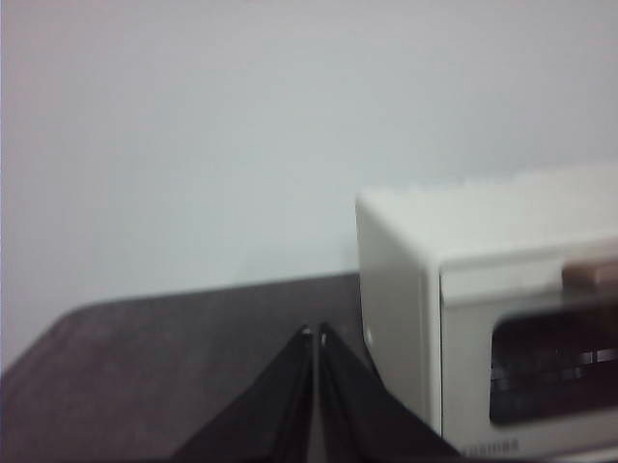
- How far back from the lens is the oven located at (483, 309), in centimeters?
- 26.8 cm
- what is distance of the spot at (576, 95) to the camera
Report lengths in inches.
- 28.1 in
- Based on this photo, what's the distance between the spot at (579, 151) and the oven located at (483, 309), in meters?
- 0.612 m
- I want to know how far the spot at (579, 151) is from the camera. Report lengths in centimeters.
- 74.2 cm
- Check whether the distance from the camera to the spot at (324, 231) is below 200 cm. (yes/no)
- yes
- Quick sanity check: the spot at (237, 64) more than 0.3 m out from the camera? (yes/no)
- yes
